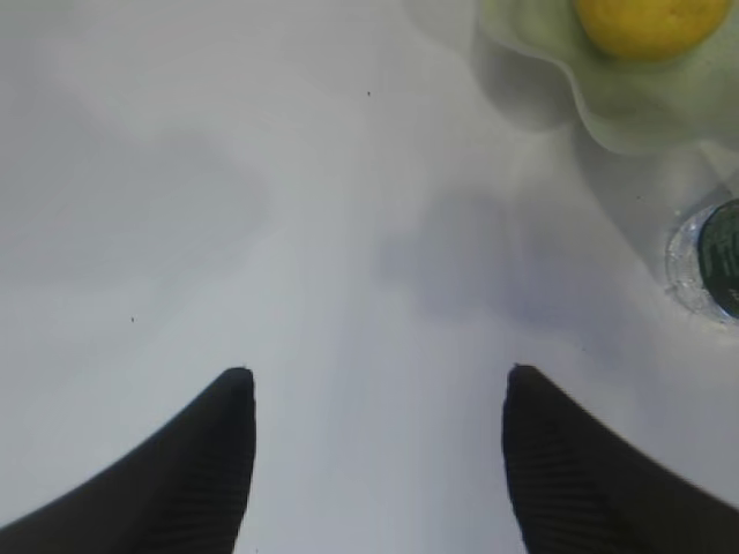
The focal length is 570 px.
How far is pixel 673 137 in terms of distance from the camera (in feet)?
0.803

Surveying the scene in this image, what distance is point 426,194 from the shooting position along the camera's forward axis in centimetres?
26.7

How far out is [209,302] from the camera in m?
0.253

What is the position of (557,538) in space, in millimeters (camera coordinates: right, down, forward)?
(30, 45, 92)

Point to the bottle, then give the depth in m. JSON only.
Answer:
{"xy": [722, 260], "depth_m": 0.231}

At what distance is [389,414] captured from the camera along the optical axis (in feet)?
0.828

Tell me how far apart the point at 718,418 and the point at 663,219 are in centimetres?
9.5

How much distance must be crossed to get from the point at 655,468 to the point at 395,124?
0.213m

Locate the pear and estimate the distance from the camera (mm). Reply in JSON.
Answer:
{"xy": [647, 23], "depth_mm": 237}

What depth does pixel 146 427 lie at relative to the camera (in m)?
0.244

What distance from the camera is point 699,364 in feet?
0.873

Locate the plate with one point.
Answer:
(543, 53)

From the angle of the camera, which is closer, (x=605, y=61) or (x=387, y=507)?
(x=387, y=507)

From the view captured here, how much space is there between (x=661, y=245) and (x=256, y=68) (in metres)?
0.209

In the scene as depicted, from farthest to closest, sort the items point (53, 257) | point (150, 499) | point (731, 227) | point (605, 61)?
point (605, 61), point (53, 257), point (731, 227), point (150, 499)

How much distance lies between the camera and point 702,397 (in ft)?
0.866

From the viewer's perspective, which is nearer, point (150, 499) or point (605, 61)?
point (150, 499)

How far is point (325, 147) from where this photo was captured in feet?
0.875

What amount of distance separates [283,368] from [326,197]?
0.080 m

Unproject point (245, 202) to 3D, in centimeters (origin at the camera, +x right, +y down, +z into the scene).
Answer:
(-5.7, -2.5, 26.0)
